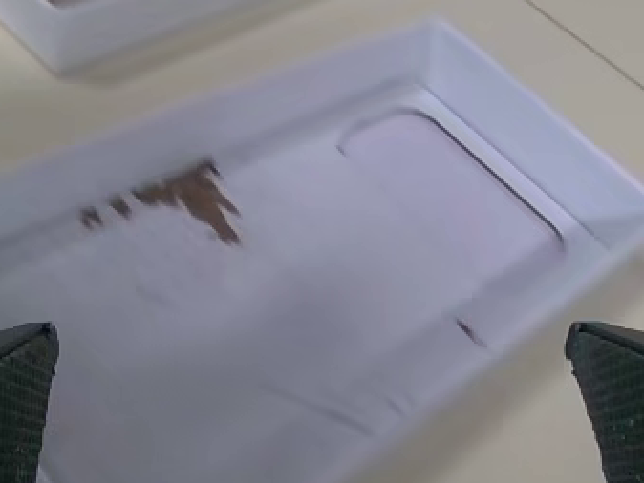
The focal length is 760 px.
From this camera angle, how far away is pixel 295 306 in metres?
0.206

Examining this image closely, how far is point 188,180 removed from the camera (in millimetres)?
223

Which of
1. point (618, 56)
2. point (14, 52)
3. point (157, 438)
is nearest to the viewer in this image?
point (157, 438)

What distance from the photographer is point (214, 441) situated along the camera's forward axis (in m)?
0.172

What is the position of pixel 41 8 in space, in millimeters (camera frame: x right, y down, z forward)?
(-83, -69, 220)

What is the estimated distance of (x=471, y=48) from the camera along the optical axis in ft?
0.906

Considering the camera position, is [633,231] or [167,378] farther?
[633,231]

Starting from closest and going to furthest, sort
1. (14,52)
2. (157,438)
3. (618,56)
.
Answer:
(157,438)
(14,52)
(618,56)

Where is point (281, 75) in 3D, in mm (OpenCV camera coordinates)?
(-13, -52, 244)

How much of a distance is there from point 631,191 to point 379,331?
4.30 inches

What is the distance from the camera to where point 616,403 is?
9.5 centimetres

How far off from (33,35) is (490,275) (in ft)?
0.524

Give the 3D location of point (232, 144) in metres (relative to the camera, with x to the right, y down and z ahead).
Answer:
(-0.029, -0.031, 0.240)

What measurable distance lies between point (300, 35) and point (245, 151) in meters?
0.076

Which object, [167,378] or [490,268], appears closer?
[167,378]

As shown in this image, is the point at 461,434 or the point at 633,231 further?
the point at 633,231

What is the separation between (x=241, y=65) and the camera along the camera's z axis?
0.270m

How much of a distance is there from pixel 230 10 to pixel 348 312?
0.434 feet

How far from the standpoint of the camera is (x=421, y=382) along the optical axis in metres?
0.200

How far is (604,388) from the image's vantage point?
9.9cm

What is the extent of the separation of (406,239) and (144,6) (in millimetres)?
111

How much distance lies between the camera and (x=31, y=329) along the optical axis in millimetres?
94

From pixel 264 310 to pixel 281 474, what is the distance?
0.047 meters
